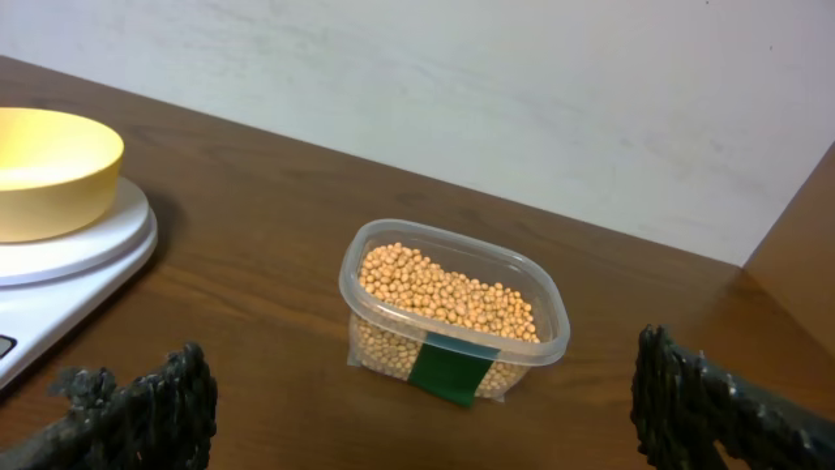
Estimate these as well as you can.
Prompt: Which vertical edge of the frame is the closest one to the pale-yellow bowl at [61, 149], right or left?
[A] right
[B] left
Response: B

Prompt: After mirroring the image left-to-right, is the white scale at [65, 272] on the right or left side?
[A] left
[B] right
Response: B

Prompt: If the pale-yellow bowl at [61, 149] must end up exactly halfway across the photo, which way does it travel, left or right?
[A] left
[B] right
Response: B

